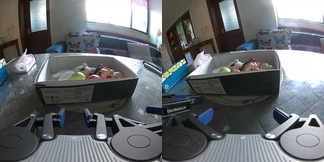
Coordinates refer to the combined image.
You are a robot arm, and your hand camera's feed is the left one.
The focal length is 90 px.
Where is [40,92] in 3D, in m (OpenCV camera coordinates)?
(-0.091, 0.026, 0.194)

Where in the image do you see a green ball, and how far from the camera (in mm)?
[77, 76], 263 mm

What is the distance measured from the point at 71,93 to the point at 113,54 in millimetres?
1745

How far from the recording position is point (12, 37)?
1.740m

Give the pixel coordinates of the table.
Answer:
[148,87]

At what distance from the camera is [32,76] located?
1.154 feet

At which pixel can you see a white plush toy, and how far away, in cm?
[83,69], 30.3 cm

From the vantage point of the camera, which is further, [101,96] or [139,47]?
[139,47]

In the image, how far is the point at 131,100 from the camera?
9.86 inches

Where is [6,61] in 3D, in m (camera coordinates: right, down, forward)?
(-2.195, -0.624, 2.062)

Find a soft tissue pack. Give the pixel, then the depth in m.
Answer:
[24, 63], 0.357 m

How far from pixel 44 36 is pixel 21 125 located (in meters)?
2.365

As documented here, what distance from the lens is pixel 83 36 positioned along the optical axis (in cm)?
151.4

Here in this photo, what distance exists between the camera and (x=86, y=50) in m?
1.546

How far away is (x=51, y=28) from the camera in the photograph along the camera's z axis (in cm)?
174.3

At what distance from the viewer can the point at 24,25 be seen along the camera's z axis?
5.756 feet

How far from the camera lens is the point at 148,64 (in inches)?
20.84

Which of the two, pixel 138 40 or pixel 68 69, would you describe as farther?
pixel 138 40

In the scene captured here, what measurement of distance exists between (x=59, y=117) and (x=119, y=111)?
0.573ft

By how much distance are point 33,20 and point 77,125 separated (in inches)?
105.71
